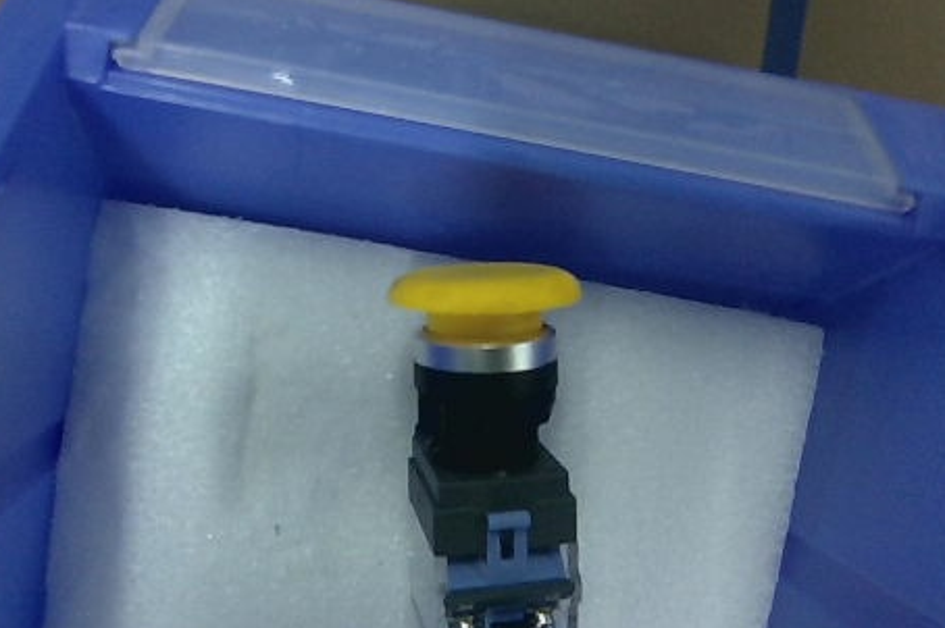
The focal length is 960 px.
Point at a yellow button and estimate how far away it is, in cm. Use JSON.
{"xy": [477, 304], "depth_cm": 18.5}
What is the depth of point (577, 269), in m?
0.23
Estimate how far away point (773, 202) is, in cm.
19.4
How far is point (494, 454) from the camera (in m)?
0.19
